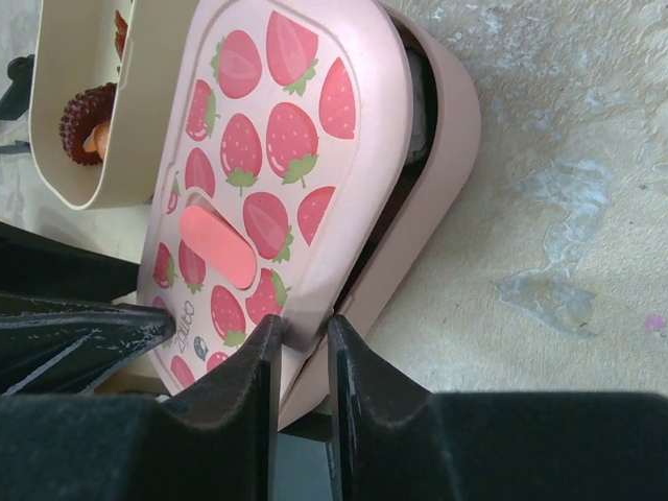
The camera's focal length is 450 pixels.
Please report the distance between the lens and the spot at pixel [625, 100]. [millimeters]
142 mm
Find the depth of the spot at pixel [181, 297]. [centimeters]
19.4 cm
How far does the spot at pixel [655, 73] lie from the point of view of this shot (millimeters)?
137 mm
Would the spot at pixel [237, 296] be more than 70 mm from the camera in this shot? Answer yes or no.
yes
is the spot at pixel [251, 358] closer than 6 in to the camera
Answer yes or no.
yes
